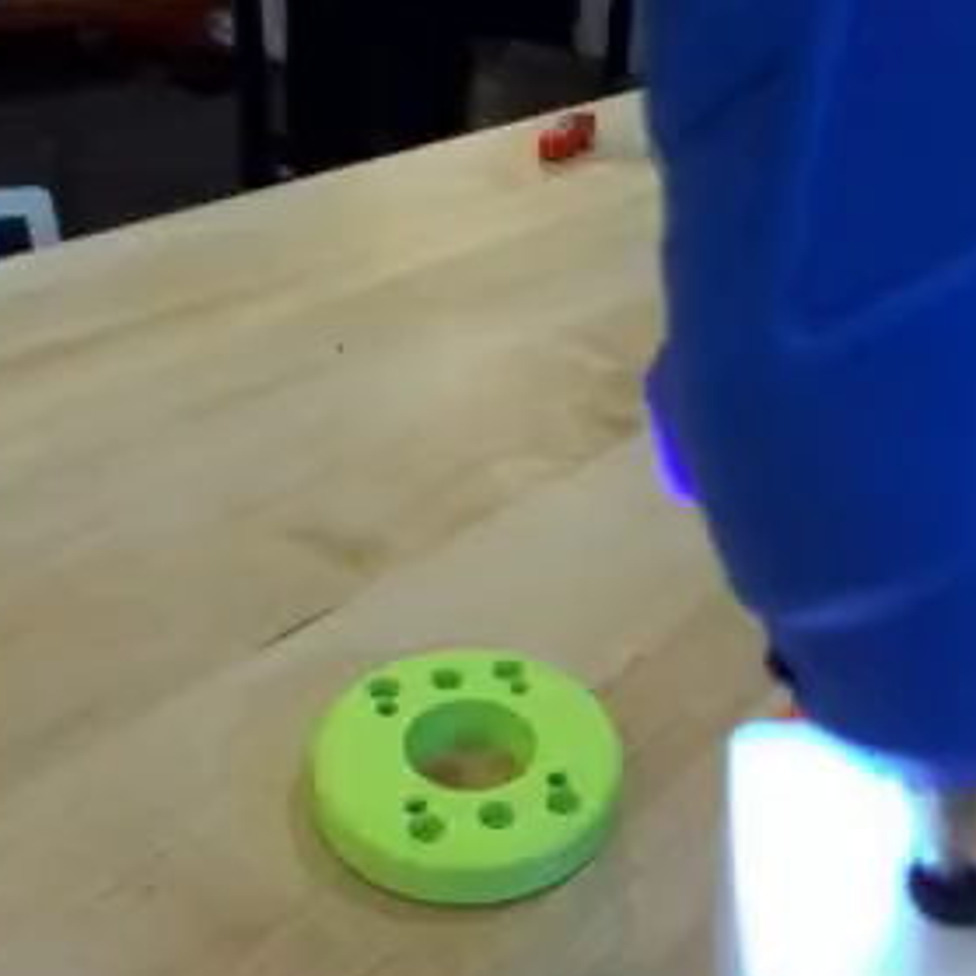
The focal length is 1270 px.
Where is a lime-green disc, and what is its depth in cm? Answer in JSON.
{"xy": [463, 774], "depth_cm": 38.1}
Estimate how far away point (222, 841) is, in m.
0.356
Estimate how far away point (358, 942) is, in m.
0.335
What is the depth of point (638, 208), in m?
0.786
